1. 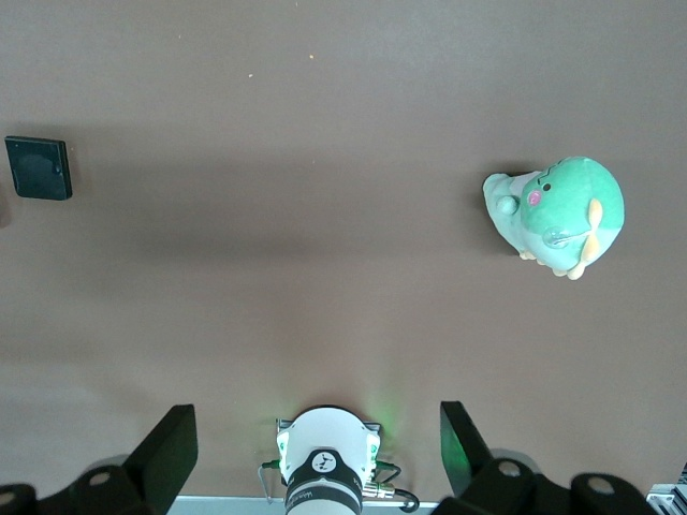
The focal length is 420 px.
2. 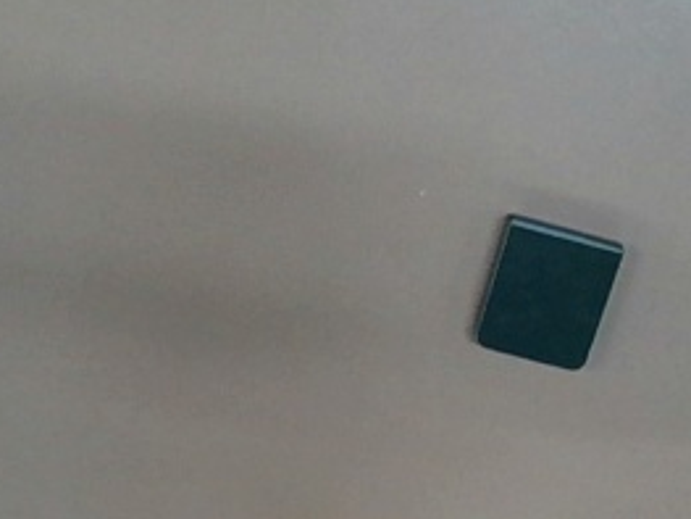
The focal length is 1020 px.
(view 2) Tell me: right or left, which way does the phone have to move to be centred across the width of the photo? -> left
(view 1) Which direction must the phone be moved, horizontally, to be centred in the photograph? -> right
